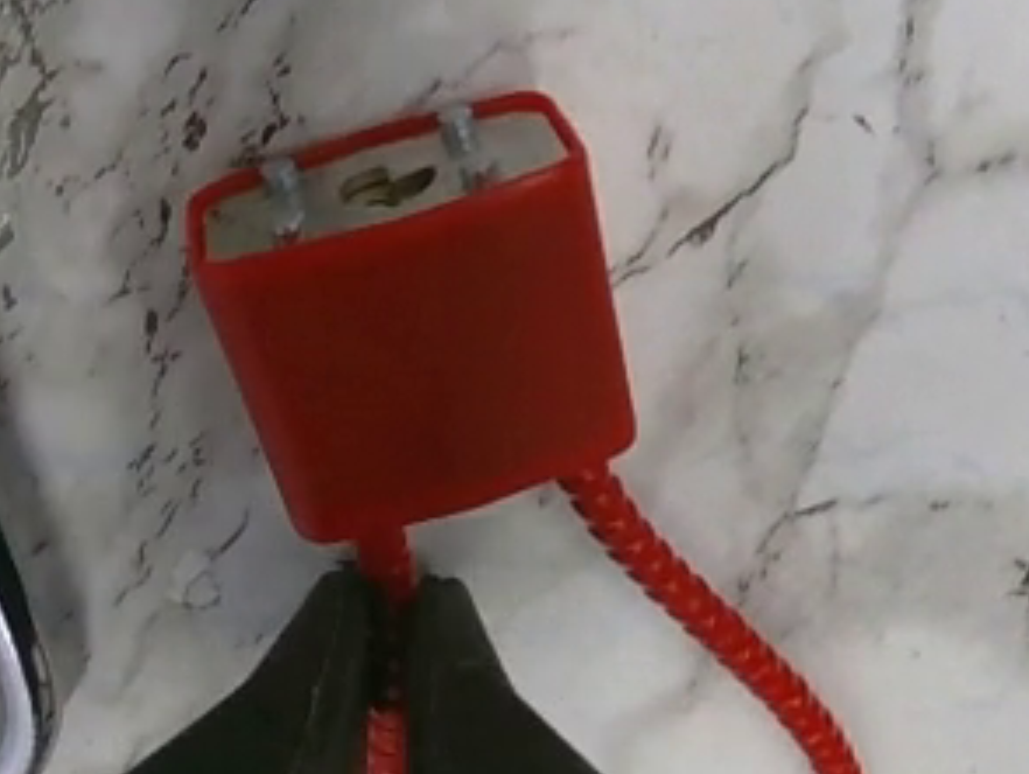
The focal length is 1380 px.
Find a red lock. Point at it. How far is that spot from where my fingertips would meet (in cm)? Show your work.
Where the fingertips would meet: at (395, 610), depth ~ 14.9 cm
Red lock: at (400, 278), depth ~ 11.2 cm
Forward = object depth - fingertip depth = 11.2 - 14.9 = -3.7 cm
Right of the fingertips ~ 0.2 cm
Down from the fingertips ~ -3.2 cm
Straight-line distance = sqrt(forward**2 + right**2 + down**2) = sqrt((-3.7)**2 + 0.2**2 + (-3.2)**2) = 4.9 cm
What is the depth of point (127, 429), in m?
0.136
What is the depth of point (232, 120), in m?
0.122
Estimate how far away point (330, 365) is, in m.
0.116
